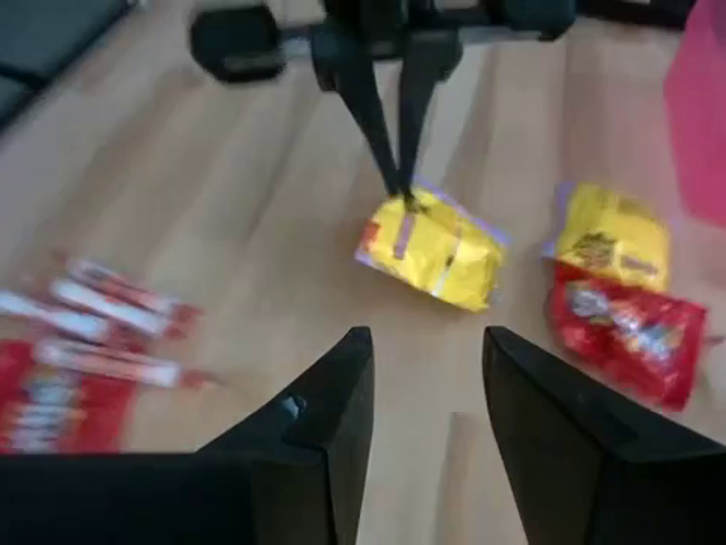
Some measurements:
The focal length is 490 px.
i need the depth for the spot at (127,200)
0.309 m
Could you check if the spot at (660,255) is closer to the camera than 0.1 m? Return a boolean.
false
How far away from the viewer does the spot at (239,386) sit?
0.242 m
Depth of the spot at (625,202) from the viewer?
0.297 m
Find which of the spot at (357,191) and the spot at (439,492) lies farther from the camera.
the spot at (357,191)
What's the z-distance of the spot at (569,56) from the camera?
0.414 m
